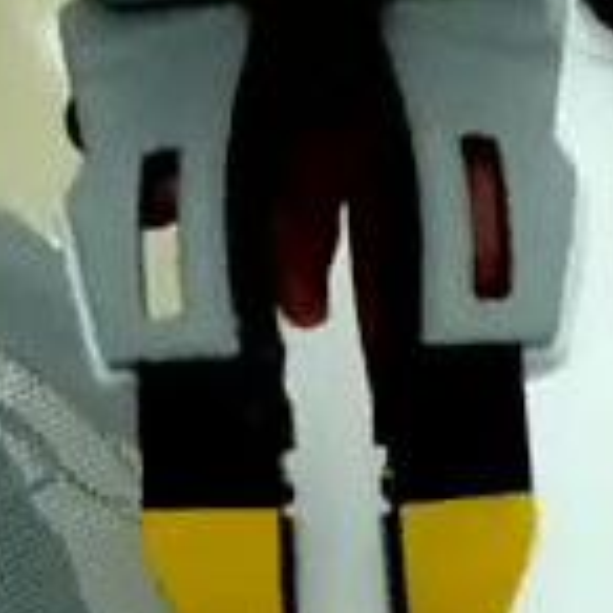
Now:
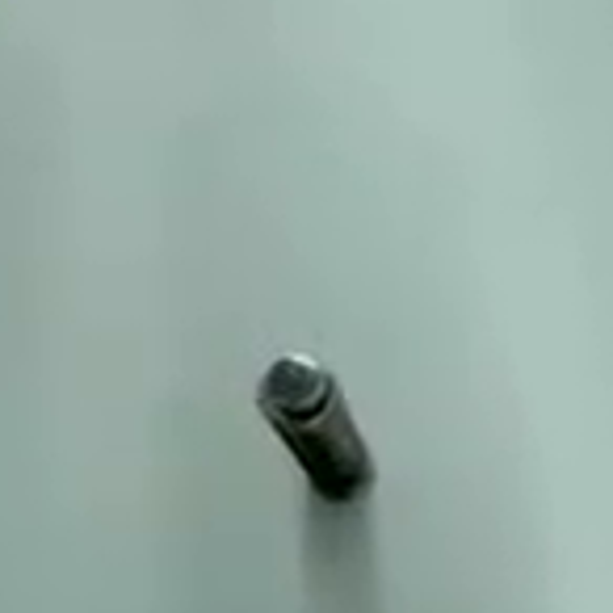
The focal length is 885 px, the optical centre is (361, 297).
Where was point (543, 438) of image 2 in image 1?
out of view
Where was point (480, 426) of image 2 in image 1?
out of view
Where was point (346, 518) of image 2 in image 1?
out of view
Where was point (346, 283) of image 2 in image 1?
out of view
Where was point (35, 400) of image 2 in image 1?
out of view
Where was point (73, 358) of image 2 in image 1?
out of view
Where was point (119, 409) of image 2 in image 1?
out of view
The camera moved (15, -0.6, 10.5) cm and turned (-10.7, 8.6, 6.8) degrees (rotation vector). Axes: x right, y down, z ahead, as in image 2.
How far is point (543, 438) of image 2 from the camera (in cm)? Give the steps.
Same point in image 1: out of view, so can't triangulate
Estimated depth ≈ 21.1 cm
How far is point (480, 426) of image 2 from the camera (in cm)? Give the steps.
Same point in image 1: out of view, so can't triangulate
Estimated depth ≈ 21.5 cm
